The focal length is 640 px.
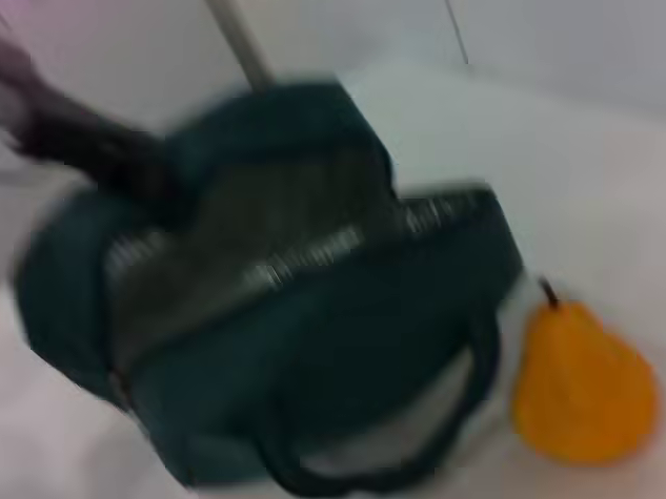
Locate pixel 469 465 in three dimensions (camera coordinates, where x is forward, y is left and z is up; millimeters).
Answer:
(331, -71, -112)

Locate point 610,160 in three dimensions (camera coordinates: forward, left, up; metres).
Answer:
(0.490, -0.213, 0.069)

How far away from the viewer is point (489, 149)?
547 millimetres

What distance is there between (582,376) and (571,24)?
1.004 ft

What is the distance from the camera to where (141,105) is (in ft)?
4.50

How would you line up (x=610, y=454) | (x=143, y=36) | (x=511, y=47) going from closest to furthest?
(x=610, y=454), (x=511, y=47), (x=143, y=36)

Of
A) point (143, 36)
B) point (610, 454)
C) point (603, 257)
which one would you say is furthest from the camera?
point (143, 36)

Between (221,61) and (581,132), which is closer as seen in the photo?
(581,132)

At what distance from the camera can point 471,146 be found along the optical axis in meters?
0.56

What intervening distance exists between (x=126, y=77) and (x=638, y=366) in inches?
49.16

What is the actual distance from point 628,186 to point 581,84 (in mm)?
108

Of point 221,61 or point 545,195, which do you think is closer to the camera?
point 545,195

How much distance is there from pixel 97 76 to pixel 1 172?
323 mm

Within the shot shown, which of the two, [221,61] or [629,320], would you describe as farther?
[221,61]

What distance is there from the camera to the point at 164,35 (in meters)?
1.32

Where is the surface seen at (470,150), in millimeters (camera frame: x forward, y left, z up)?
(554, -120, 86)

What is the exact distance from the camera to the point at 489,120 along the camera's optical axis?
586mm

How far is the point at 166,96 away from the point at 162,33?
0.426 feet

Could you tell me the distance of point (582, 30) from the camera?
0.48 m

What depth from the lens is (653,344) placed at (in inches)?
13.67

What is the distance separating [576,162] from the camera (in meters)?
0.50

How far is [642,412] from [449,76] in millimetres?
459

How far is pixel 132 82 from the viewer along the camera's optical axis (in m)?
1.34
